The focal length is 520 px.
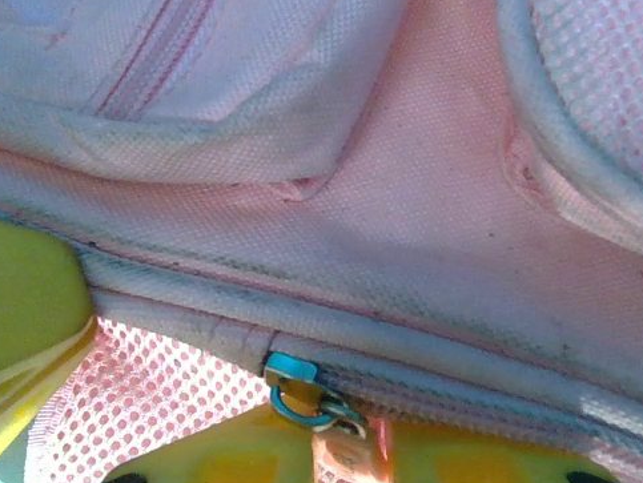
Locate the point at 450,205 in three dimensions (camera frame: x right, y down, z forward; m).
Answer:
(0.020, -0.006, 0.081)

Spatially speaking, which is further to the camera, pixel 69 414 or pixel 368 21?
pixel 69 414

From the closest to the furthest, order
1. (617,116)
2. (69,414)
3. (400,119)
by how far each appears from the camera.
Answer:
(617,116) → (400,119) → (69,414)

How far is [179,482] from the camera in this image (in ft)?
0.213

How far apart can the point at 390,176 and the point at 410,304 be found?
0.021m

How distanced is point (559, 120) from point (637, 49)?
1.3 cm

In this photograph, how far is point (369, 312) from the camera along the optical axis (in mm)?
76

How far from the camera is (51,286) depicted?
2.73 inches

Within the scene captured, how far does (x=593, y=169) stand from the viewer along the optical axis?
6.3 cm

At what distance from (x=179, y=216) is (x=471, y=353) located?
0.050 metres

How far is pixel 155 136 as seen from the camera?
7.7 centimetres

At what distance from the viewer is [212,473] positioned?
2.81 inches

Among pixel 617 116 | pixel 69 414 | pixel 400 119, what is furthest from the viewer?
pixel 69 414

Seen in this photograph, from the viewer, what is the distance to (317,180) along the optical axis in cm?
8.2

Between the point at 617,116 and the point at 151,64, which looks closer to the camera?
the point at 617,116

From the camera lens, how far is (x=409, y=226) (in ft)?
0.264

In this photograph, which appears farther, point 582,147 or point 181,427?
point 181,427

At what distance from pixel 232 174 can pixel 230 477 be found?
0.042 m

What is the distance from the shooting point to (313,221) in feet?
0.269

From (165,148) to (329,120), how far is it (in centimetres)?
2.4

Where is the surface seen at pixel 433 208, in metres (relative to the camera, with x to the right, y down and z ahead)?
(0.018, -0.005, 0.081)

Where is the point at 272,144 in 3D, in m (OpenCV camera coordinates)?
(-0.007, -0.014, 0.076)

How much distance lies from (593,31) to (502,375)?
0.048m
